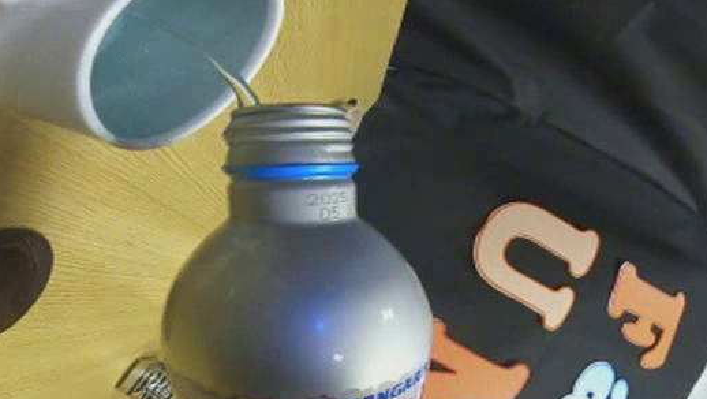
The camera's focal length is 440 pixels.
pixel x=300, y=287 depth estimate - 8.6 centimeters
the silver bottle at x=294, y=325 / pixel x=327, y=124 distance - 5.0 centimeters
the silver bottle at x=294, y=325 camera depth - 8.2 centimeters
